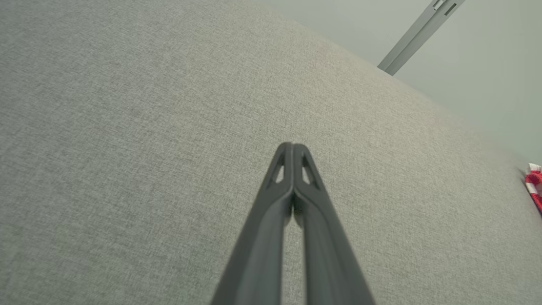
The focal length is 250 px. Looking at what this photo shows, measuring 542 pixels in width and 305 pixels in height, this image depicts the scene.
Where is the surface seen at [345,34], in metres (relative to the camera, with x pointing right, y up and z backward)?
(0.209, 0.335, -0.681)

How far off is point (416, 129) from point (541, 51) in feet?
2.229

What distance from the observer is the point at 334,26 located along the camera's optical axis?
67.0 cm

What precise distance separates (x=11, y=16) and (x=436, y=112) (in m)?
0.523

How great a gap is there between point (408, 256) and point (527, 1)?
0.784 metres

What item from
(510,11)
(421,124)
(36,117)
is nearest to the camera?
(36,117)

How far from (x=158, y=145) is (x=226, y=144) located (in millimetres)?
47

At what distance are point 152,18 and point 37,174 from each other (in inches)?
6.90

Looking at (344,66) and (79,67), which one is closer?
(79,67)

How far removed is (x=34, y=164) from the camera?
142 mm

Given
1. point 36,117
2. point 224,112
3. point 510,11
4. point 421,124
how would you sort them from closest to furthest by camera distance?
point 36,117 < point 224,112 < point 421,124 < point 510,11

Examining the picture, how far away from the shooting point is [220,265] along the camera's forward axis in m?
0.153

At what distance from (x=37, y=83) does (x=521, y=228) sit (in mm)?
524

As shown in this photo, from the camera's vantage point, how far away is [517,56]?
64.5 cm

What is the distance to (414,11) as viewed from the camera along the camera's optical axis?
24.00 inches

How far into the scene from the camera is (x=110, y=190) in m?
0.151

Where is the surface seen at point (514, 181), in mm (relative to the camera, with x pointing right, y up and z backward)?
(393, -49, -376)

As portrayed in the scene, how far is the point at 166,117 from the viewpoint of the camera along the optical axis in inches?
7.40

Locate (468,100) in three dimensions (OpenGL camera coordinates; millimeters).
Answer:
(645, 170, -768)

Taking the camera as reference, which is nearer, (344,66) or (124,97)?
(124,97)

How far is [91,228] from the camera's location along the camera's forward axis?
13.8 cm

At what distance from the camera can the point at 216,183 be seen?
17.7cm
